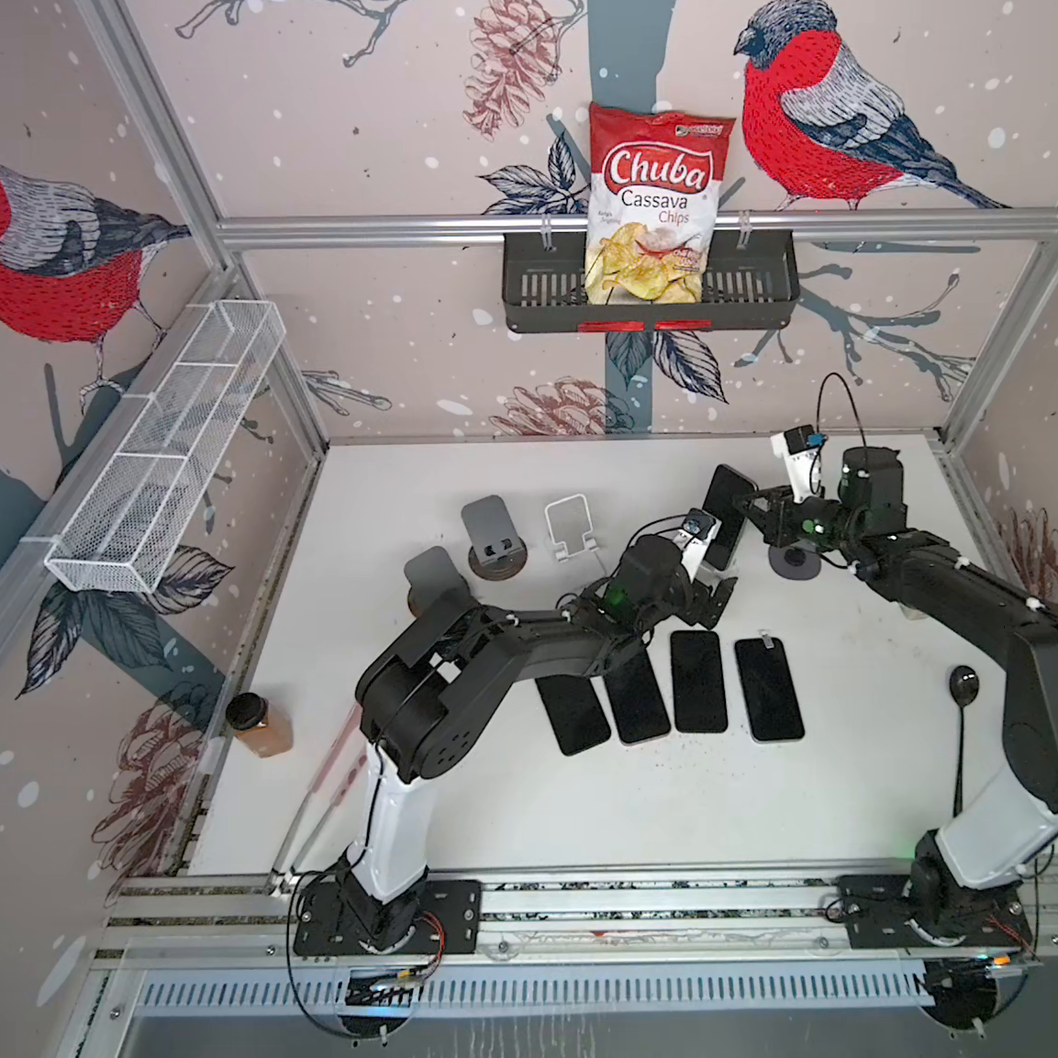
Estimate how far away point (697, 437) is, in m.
1.27
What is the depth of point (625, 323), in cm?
91.9
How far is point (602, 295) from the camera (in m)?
0.90
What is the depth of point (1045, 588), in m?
1.02
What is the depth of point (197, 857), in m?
0.80
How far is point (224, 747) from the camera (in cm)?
88.4
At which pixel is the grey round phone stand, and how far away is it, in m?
(798, 567), 1.058 m
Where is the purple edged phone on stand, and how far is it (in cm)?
(639, 711), 90.2 cm
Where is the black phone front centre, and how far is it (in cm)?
(764, 673), 97.6 cm
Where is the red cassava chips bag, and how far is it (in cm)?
(647, 242), 88.0 cm
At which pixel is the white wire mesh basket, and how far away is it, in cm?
(118, 529), 71.5 cm
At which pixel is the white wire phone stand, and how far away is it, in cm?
(569, 521), 99.7 cm
